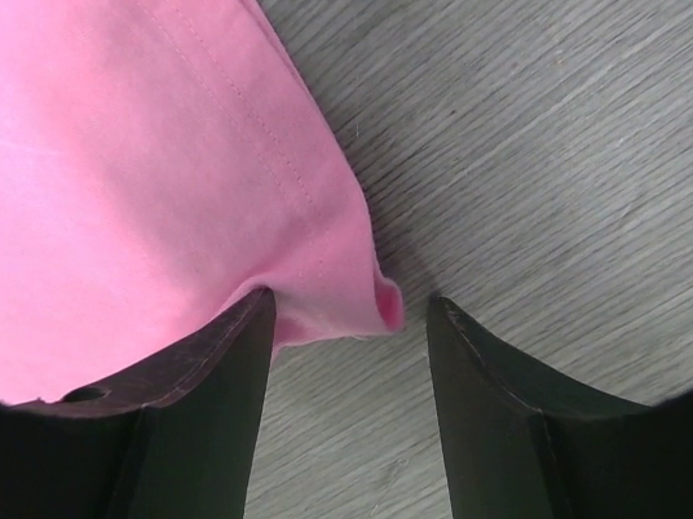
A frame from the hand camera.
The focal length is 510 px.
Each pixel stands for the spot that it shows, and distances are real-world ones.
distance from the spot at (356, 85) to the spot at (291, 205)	3.7 centimetres.
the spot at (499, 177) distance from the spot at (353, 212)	4.1 centimetres.
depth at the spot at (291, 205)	14.2 centimetres.
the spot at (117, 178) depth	14.4 centimetres.
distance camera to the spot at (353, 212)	14.0 centimetres.
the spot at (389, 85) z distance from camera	13.0 centimetres.
